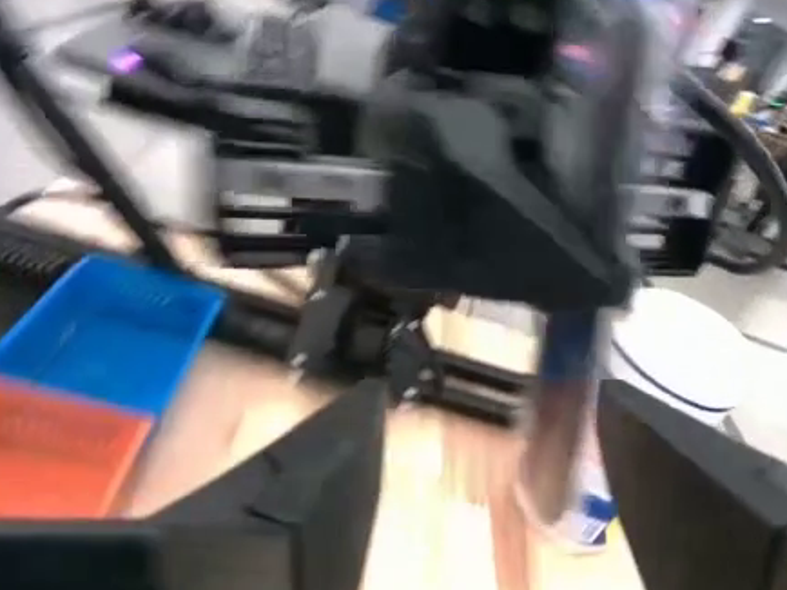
Question: How far across, left or right, is the orange tray at x=8, y=451 from the jaws? Give it in m. Roughly is fine.
Answer: Left: 0.29 meters

Question: Distance the end effector must still advance to draw even with the orange tray at x=8, y=451? Give it in m. Roughly is fine.
Answer: 0.22 meters

